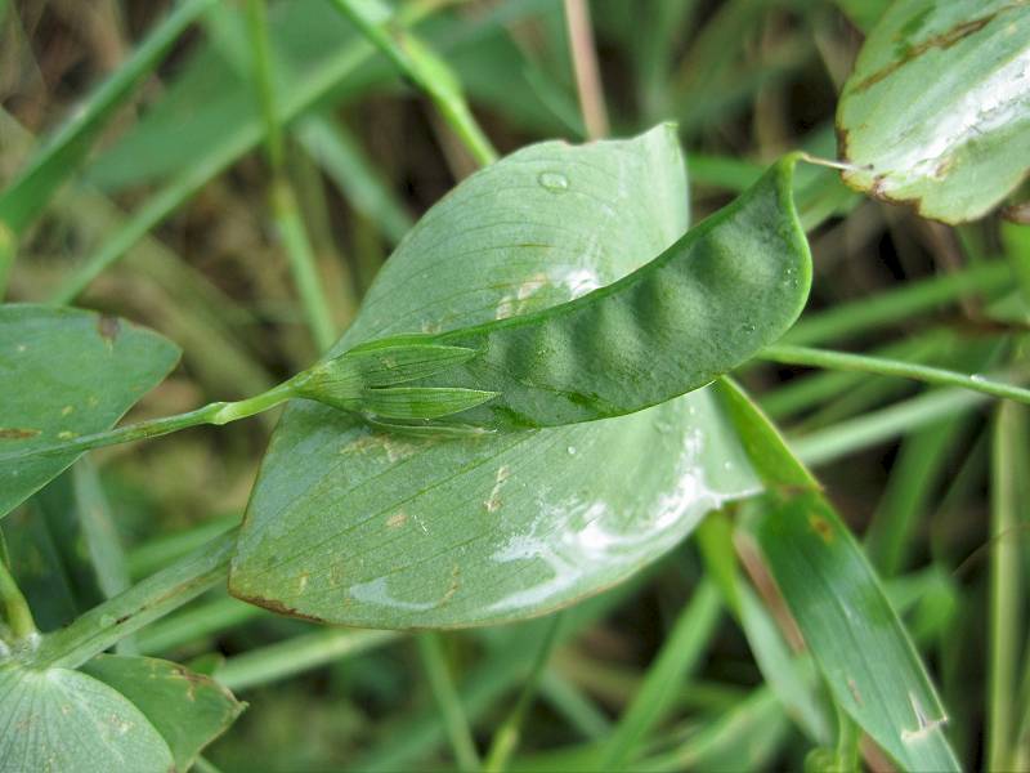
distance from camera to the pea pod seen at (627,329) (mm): 78
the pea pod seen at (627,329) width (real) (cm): 0.7
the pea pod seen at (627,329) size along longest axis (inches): 1.1
